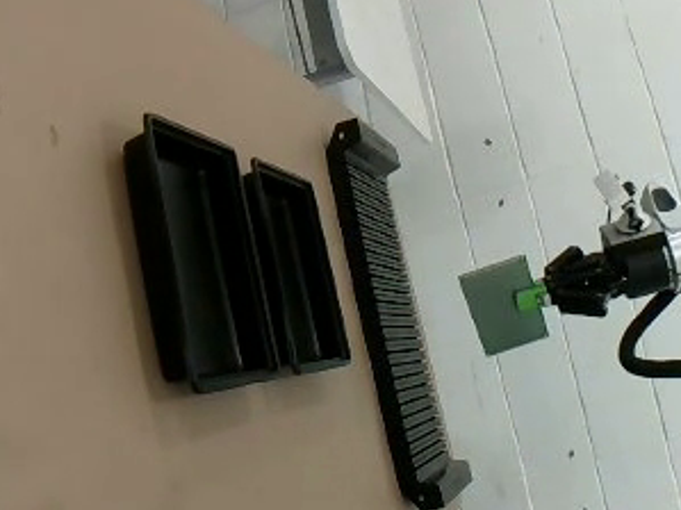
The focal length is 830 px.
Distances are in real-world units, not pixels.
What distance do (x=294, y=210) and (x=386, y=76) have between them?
72.5cm

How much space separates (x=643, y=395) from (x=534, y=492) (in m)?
0.379

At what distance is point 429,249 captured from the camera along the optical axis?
217.9cm

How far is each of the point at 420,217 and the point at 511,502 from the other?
79.1 cm

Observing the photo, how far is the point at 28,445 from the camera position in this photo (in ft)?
1.287

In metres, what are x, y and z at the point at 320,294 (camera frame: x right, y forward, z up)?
(-0.020, 0.791, -0.038)

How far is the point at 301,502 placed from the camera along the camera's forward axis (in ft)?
2.209

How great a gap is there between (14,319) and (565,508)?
1.835 metres

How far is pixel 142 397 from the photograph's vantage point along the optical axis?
19.80 inches

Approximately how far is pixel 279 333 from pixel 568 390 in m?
1.482

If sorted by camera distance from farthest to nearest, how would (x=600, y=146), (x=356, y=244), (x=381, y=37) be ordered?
1. (x=600, y=146)
2. (x=381, y=37)
3. (x=356, y=244)

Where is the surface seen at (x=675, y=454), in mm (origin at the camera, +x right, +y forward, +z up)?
(825, 1888, -498)

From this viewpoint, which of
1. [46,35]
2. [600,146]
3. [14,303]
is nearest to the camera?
[14,303]

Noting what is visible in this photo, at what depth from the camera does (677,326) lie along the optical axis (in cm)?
193.3

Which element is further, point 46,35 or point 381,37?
point 381,37

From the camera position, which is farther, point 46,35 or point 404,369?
point 404,369

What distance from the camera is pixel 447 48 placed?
7.313 feet

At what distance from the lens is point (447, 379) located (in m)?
2.120

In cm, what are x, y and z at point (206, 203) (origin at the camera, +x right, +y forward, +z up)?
(-10.7, 64.6, 4.0)

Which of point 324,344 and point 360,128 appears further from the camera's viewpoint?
point 360,128

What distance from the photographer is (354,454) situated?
0.815 metres

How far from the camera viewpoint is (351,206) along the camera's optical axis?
3.196ft

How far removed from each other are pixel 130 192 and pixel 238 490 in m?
0.223
